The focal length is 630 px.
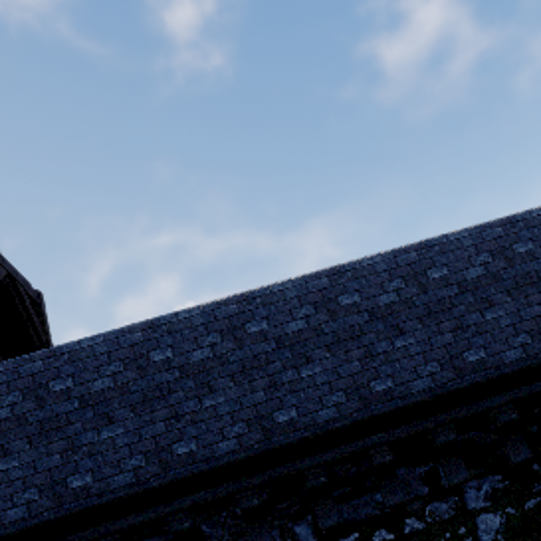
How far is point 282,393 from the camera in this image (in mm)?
9258

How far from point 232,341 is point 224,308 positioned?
585 millimetres

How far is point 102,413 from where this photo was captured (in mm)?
9352

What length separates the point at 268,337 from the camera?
9708 mm

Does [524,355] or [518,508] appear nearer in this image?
[518,508]

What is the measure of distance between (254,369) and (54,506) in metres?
3.35

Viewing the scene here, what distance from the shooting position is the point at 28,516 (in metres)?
8.72

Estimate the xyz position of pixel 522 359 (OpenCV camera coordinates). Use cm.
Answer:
(383, 138, 919)

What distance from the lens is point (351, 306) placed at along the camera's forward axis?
985 cm

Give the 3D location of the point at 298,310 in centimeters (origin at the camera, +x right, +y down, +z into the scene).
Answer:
(46, 67, 989)

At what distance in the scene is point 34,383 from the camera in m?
9.66

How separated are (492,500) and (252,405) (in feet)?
12.5

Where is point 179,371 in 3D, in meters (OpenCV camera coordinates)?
(-1.33, 1.57, 9.56)

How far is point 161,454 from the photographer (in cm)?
897

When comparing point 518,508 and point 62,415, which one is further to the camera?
point 62,415

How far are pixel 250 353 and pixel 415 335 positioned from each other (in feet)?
8.30

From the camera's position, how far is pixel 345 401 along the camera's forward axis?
911cm

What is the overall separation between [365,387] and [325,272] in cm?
202

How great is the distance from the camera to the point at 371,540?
28.2 ft

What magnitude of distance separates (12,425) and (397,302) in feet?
19.6
